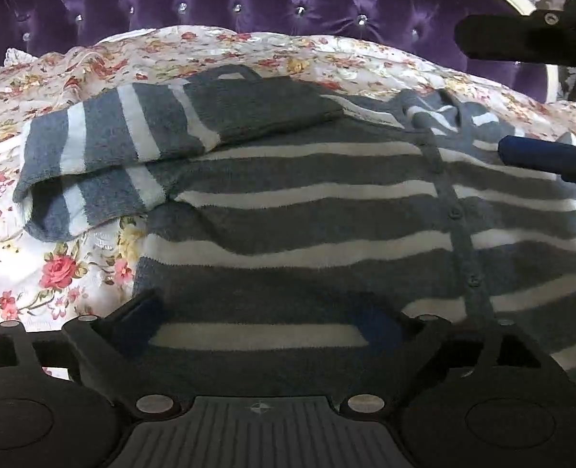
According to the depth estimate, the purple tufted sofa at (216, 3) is 47 cm from the camera.
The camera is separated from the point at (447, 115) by 30 cm.
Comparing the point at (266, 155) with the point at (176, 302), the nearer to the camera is the point at (176, 302).
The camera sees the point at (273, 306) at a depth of 14 cm.
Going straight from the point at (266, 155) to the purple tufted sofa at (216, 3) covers 43 cm.
